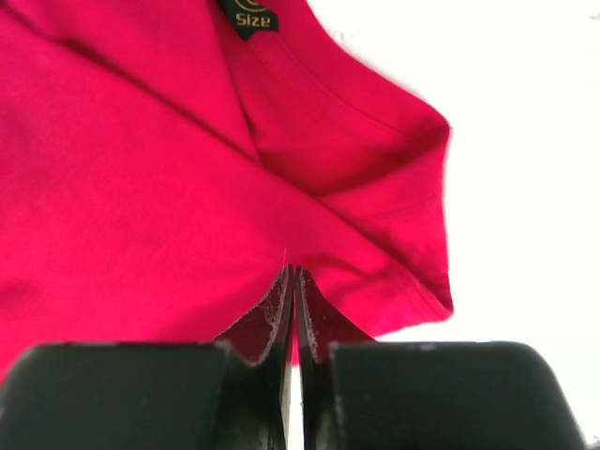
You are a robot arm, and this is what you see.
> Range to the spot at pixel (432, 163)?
Roughly 5.6 in from the viewpoint.
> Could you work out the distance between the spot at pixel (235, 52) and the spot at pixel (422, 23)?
I get 2.6 in.
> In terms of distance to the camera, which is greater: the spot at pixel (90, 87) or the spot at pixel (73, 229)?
The spot at pixel (73, 229) sits farther back.
